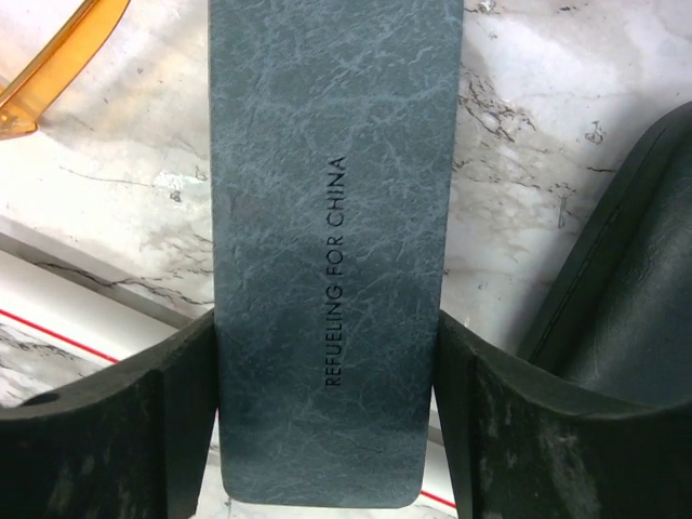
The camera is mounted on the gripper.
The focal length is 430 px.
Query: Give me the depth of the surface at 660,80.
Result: 13.8 centimetres
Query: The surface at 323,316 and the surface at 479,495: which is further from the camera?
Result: The surface at 323,316
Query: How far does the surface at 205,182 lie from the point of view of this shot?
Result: 16.3 centimetres
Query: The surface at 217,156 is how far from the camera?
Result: 10.8 centimetres
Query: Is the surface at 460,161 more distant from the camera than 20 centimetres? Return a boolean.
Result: False
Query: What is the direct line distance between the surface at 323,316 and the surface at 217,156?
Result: 5.1 centimetres
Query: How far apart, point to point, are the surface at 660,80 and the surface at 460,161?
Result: 6.8 centimetres
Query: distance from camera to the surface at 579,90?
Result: 14.1 centimetres
